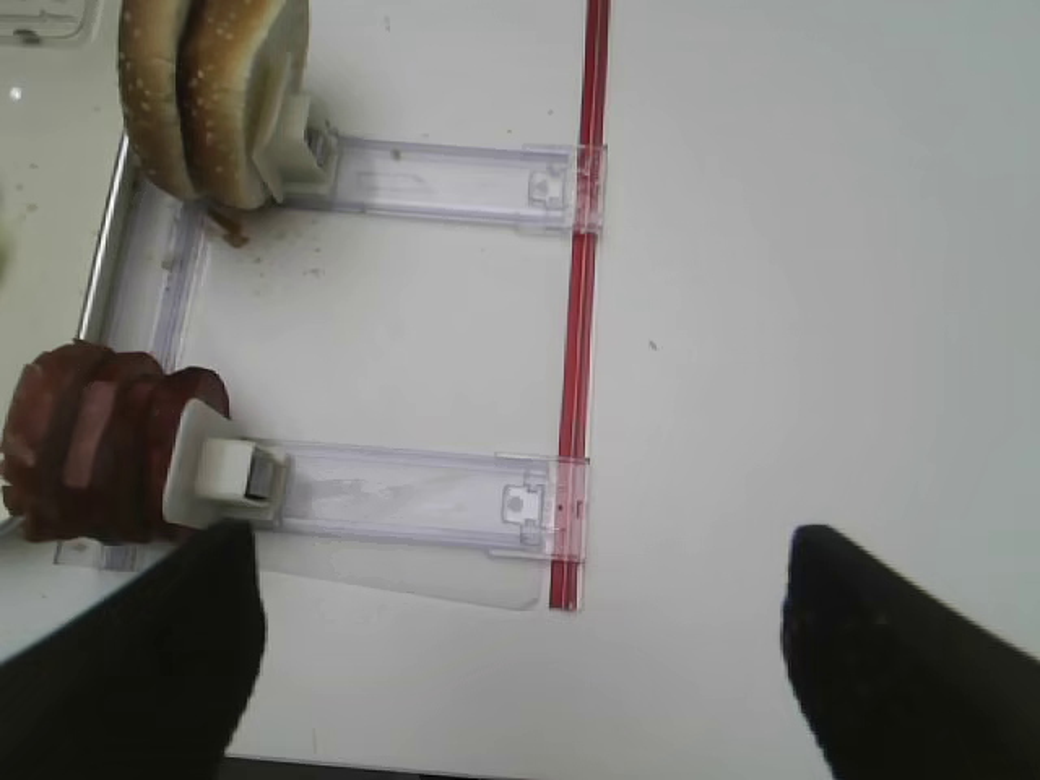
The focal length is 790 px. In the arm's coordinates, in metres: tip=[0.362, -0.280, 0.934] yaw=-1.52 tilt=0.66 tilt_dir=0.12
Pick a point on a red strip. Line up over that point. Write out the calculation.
Red strip: pixel (564, 589)
Spot straight below the gripper: (544, 589)
Gap right in the image ≈ 0.007 m
Gap up in the image ≈ 0.000 m
Image right, in the arm's axes = (cos(yaw), sin(yaw)) = (cos(-1.52), sin(-1.52)) = (0.051, -0.999)
Image up, in the arm's axes = (-sin(yaw), cos(yaw)) = (0.999, 0.051)
Move = gap right × image right + gap up × image up = 0.007 × (0.051, -0.999) + 0.000 × (0.999, 0.051) = (0.000, -0.007) m
New position = tip + move = (0.362, -0.280) + (0.000, -0.007) = (0.362, -0.287) m
Length of the move = √(0.000² + (-0.007)²) = 0.007 m
Lined up already (within 0.02 m)? 0.007 < 0.02, so yes
